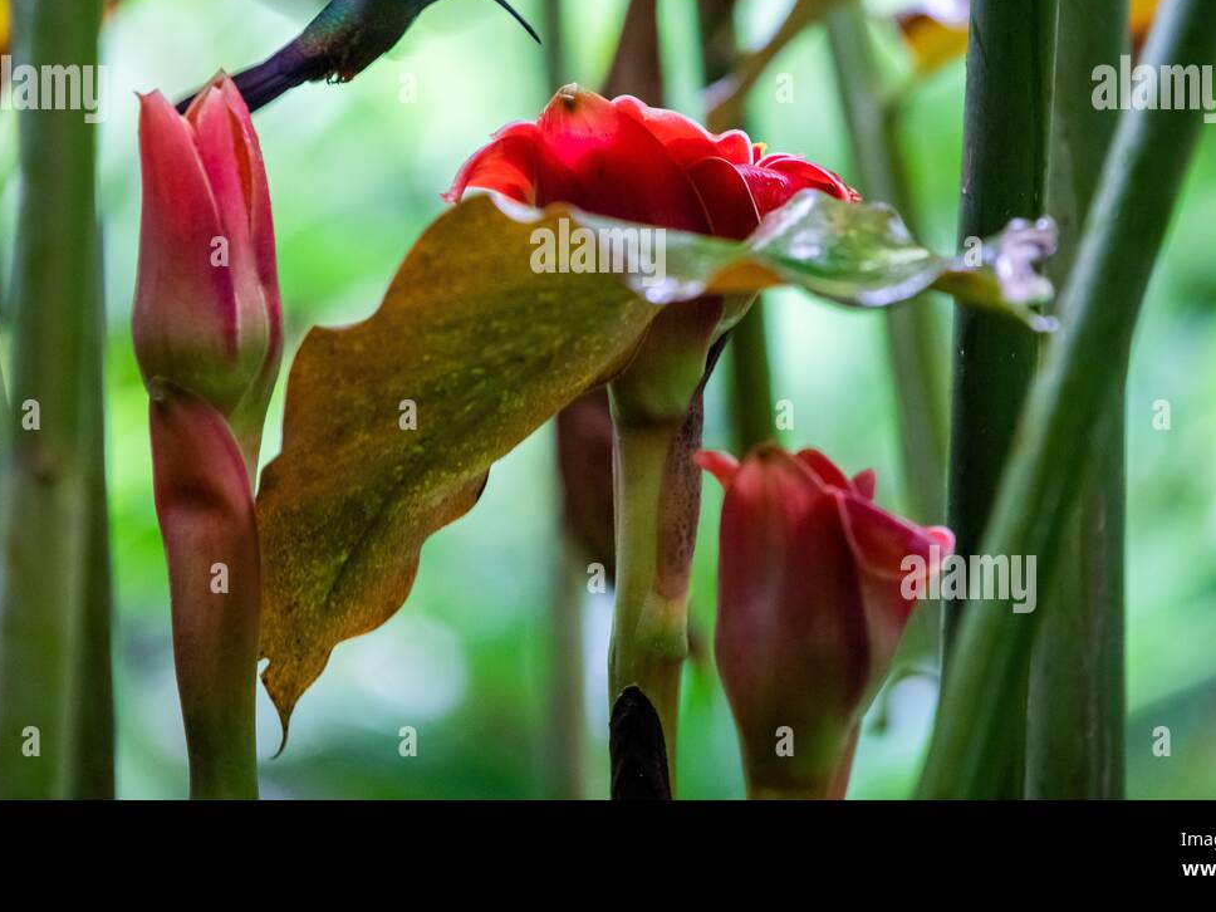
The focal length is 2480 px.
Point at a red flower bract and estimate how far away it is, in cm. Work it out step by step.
Location: (640, 167)
Endpoints: (469, 157), (858, 196)
Apparent size = √((858 − 469)² + (196 − 157)²) = 391 px
Actual size ≈ 9.5 cm
Distance from the camera = focal length × actual size ÷ apparent size = 2480 × 9.5 ÷ 391 = 60.3 cm
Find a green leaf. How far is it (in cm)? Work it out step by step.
Location: (511, 374)
Endpoints: (256, 511), (1048, 231)
Apparent size = √((1048 − 256)² + (511 − 231)²) = 840 px
Actual size ≈ 19.6 cm
Distance from the camera = focal length × actual size ÷ apparent size = 2480 × 19.6 ÷ 840 = 57.9 cm
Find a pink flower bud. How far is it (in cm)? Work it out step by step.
Location: (207, 260)
Endpoints: (201, 91), (250, 470)
Apparent size = √((250 − 201)² + (470 − 91)²) = 382 px
Actual size ≈ 8.9 cm
Distance from the camera = focal length × actual size ÷ apparent size = 2480 × 8.9 ÷ 382 = 57.8 cm
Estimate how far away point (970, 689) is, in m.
0.505
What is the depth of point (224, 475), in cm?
57.9
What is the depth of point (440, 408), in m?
0.588
